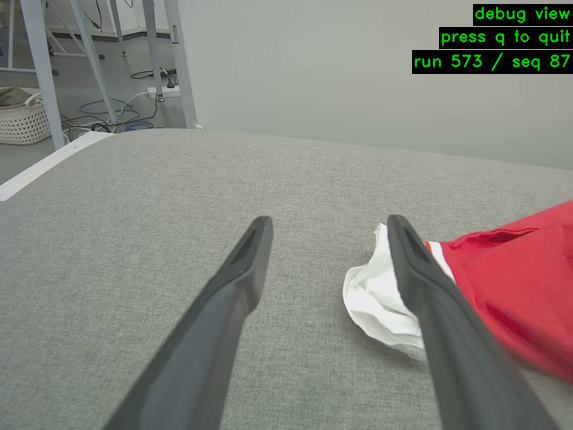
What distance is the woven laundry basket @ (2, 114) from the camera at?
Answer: 1031 mm
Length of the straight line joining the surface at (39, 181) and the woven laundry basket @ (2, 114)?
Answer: 1011 mm
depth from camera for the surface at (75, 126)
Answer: 1218 mm
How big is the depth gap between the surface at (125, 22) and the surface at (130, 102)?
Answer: 815 mm
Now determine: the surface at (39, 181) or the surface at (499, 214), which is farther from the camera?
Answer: the surface at (39, 181)
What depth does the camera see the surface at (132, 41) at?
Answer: 2379 mm
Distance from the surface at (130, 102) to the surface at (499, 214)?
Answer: 1660 mm
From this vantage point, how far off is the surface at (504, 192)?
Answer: 317 mm
